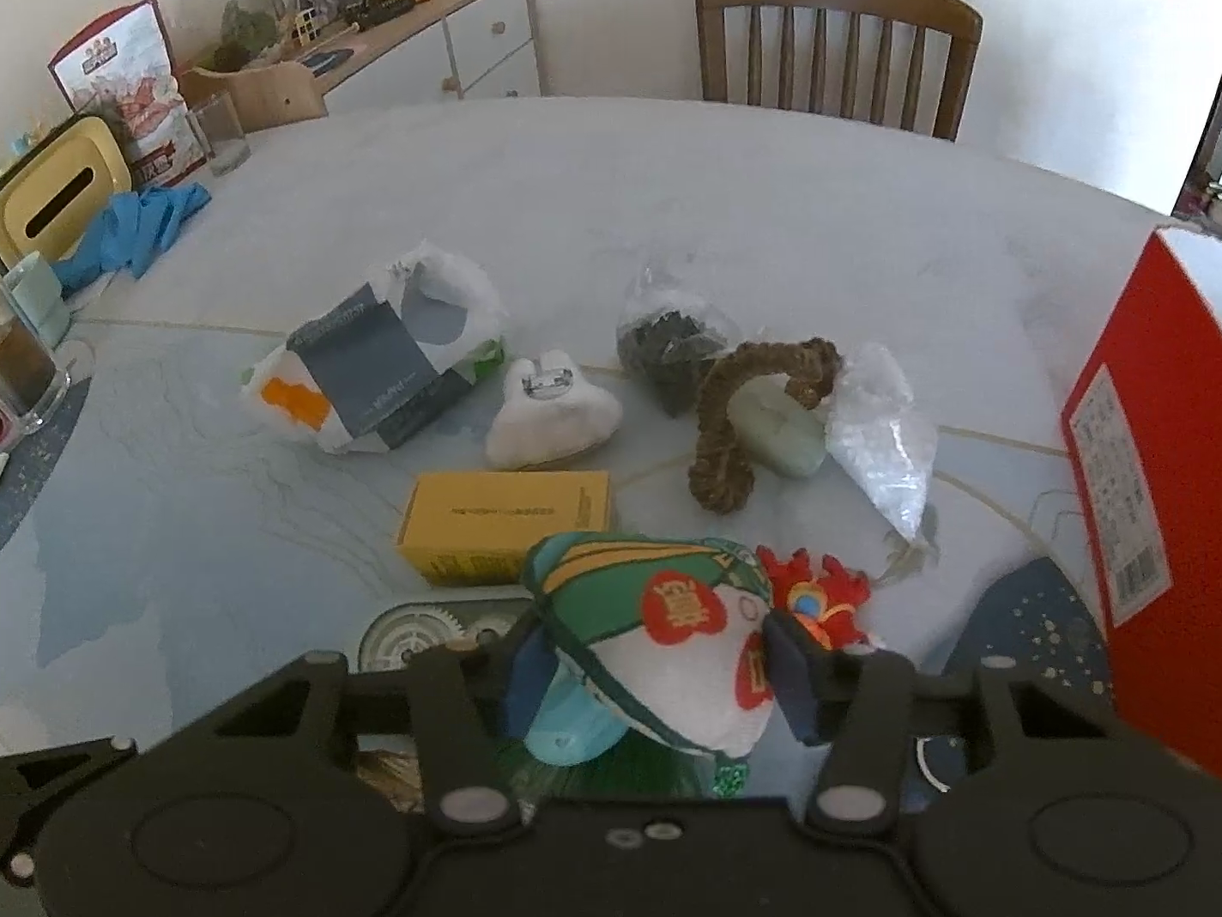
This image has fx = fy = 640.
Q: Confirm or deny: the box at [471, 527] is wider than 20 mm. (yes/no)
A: yes
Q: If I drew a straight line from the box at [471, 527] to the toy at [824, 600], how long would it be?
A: Roughly 118 mm in a straight line.
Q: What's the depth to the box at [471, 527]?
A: Roughly 202 mm from the viewpoint.
